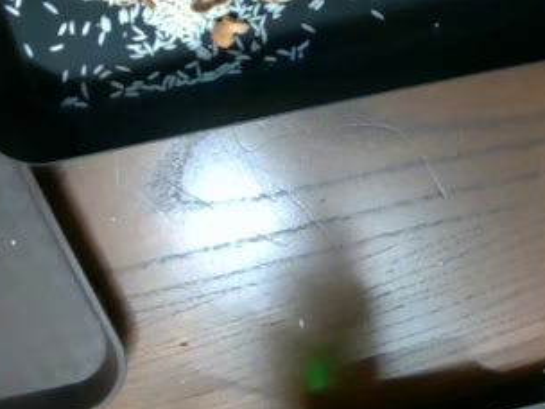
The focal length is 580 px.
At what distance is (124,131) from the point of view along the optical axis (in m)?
0.248

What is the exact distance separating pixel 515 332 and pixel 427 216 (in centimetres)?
9.3

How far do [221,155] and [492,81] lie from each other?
13.0 centimetres

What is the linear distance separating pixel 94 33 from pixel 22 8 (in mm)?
33

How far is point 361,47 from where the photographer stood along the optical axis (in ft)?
0.820

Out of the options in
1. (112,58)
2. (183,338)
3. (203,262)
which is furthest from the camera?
(183,338)

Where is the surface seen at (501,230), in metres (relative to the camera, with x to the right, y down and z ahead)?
(0.116, 0.013, 0.297)

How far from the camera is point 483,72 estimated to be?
0.715 feet

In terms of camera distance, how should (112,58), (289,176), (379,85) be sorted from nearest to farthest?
(379,85) → (112,58) → (289,176)

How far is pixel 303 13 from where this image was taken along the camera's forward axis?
24.4 centimetres

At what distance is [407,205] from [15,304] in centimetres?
22.0

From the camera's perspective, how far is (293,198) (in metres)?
0.292

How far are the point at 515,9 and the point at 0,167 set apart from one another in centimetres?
25.0

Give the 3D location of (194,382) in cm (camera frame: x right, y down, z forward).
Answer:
(-4.6, 10.5, 35.3)

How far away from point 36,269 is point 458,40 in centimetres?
24.1

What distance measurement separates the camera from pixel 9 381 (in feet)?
1.159

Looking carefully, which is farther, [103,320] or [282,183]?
[103,320]

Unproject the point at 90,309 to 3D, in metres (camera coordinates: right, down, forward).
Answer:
(-0.101, 0.057, 0.325)

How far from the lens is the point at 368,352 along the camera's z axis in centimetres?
33.8

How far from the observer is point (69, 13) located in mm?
247

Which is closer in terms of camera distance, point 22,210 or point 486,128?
point 486,128

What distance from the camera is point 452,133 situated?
0.894 feet

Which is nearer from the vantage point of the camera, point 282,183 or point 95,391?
point 282,183
